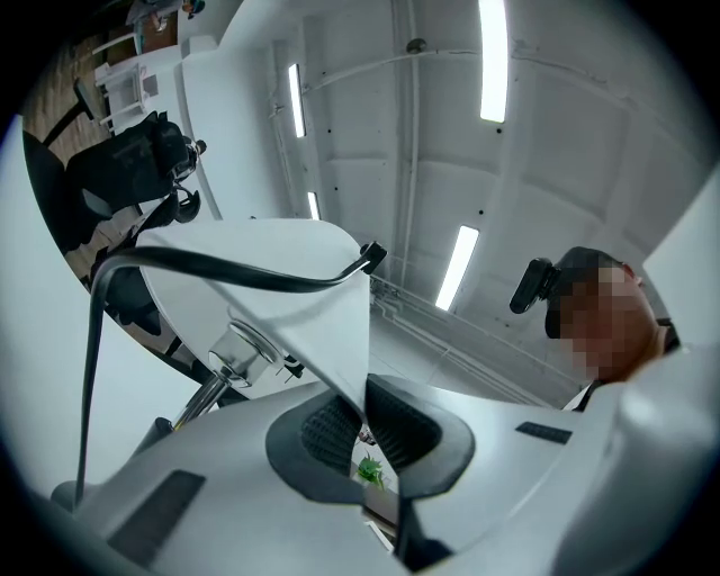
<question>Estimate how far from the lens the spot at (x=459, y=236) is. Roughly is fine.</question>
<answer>~1.54 metres</answer>
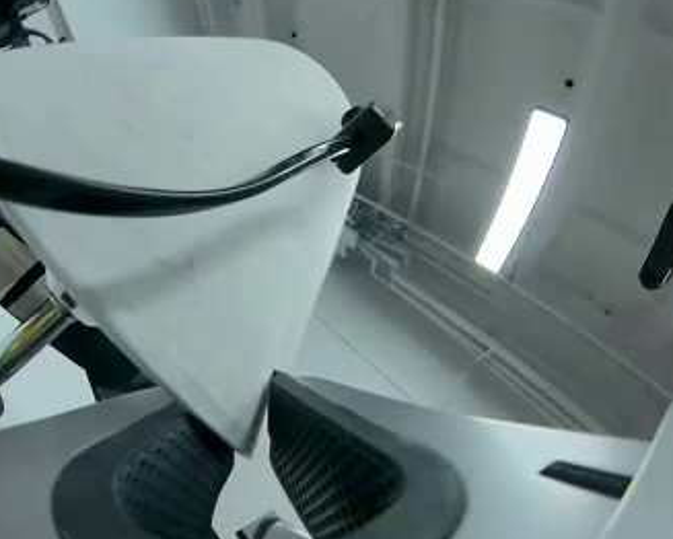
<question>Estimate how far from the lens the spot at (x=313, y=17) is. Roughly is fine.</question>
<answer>~2.40 metres</answer>
